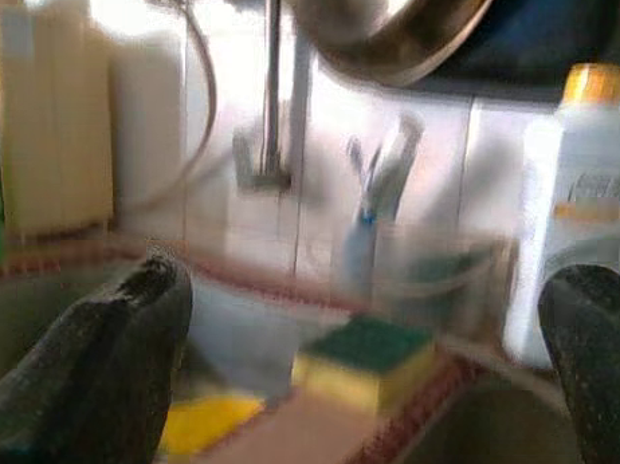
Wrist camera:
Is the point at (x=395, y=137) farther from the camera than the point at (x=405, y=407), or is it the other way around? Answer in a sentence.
Of the pair the point at (x=395, y=137) and the point at (x=405, y=407), the one farther out is the point at (x=395, y=137).
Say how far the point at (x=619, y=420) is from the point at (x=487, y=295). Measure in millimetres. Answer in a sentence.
The point at (x=619, y=420) and the point at (x=487, y=295) sit about 386 mm from each other.
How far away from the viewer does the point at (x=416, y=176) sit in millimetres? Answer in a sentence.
Measured from the camera, the point at (x=416, y=176) is 553 mm away.
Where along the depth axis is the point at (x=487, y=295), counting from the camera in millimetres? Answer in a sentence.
From the lens, the point at (x=487, y=295) is about 445 mm away.
